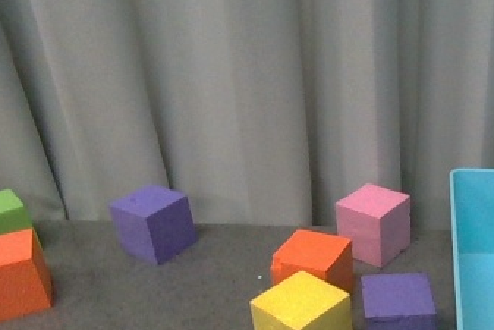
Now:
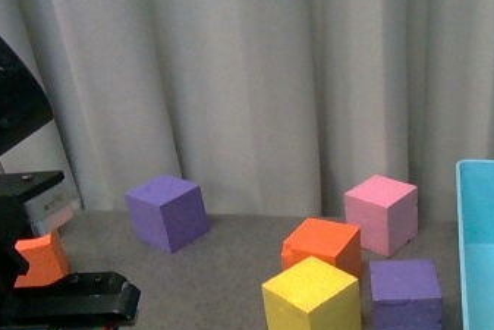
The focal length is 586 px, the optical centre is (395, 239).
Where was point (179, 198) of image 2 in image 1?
[165, 209]
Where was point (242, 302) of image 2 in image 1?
[231, 317]
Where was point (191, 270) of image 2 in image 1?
[178, 283]
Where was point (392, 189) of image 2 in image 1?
[384, 199]
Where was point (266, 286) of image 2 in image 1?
[254, 303]
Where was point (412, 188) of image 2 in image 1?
[405, 197]
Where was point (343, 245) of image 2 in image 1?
[334, 258]
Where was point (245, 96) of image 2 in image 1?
[233, 103]
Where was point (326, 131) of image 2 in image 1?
[316, 138]
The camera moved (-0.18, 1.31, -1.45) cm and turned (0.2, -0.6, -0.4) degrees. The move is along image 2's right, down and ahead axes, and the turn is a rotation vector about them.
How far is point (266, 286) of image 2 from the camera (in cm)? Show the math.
Match in image 1: (254, 303)
Lens distortion: small
With the camera's turn undone = (254, 303) rotated by (-0.2, 0.6, 0.4) degrees = (260, 304)
Disparity in y = 304 - 286 = 18 px
Pixels from centre = 304 - 239 = 65 px
Depth = (focal length * move down - pixels from centre * move ahead) / disparity = (586 * 1.31 - 65 * (-1.45)) / 18 = (767.66 - (-94.25)) / 18 = 861.91 / 18 = 47.9 cm
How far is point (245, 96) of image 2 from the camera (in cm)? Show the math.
Match in image 1: (233, 103)
Lens distortion: small
With the camera's turn undone = (233, 103) rotated by (-0.2, 0.6, 0.4) degrees = (241, 104)
Disparity in y = 104 - 96 = 8 px, too small to triangulate
Estimated depth ~ 65.5 cm
